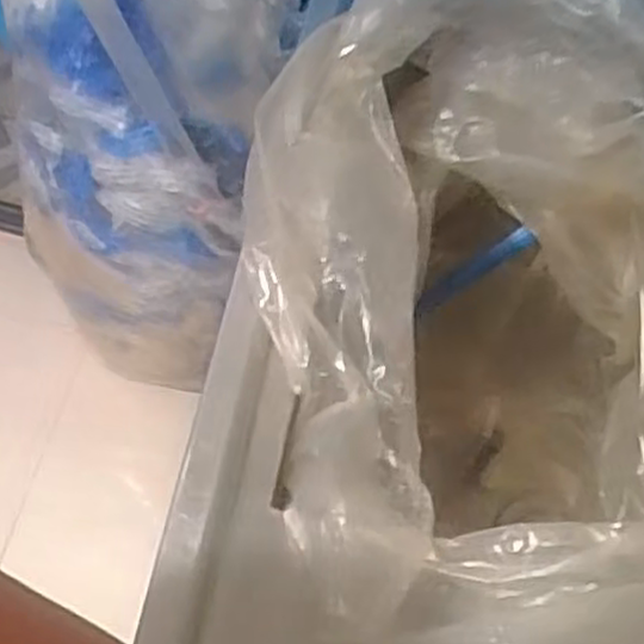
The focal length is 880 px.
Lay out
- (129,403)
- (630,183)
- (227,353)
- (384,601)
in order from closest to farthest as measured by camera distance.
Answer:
1. (384,601)
2. (227,353)
3. (630,183)
4. (129,403)

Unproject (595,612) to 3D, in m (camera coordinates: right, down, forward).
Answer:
(0.144, 0.155, 0.467)

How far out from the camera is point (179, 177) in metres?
1.05

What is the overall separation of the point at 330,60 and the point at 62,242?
62.8 centimetres

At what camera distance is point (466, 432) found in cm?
89.9

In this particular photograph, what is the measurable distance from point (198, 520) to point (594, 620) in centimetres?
23.2

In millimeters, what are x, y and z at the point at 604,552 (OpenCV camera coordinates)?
(156, 129, 493)

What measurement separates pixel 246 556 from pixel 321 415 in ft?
0.35

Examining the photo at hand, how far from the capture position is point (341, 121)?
702mm

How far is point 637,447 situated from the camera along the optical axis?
0.79 m

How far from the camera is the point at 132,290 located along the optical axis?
1.24 meters

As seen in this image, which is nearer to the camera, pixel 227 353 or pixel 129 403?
pixel 227 353

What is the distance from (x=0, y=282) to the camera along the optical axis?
1752 millimetres

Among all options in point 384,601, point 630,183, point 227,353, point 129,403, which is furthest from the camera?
point 129,403

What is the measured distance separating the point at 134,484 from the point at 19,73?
103.3 cm

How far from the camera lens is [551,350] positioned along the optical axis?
3.227 feet

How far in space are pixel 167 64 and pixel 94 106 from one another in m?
0.10

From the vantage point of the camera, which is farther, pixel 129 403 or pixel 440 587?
pixel 129 403

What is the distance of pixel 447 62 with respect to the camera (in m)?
0.80

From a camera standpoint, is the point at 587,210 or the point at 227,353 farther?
the point at 587,210

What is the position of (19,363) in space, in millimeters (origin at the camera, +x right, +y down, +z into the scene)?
(-616, 86, 1760)

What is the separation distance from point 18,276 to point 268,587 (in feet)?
4.53

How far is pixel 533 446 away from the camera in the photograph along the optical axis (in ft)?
3.01
